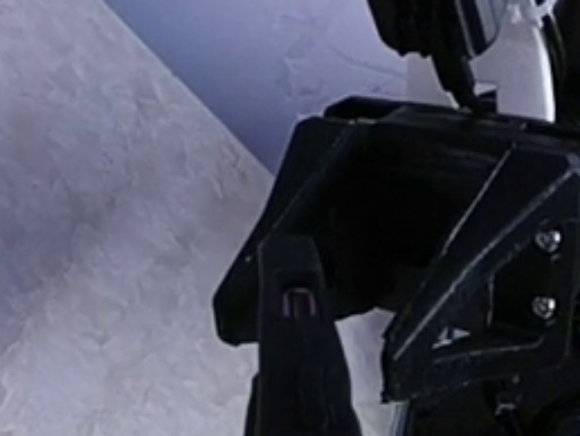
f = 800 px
How far does the camera sit from the spot at (84, 407)? Answer in a sentence.
The camera's distance to the spot at (84, 407) comes out to 35.6 cm.
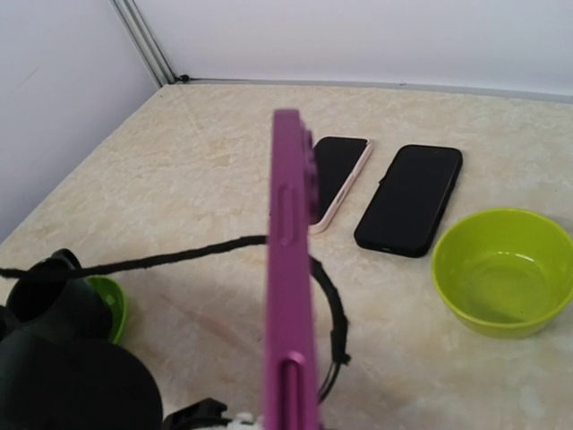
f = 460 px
How far does the camera sit from the spot at (116, 171)? Answer in a sentence.
The camera's distance to the spot at (116, 171) comes out to 74.0 cm.
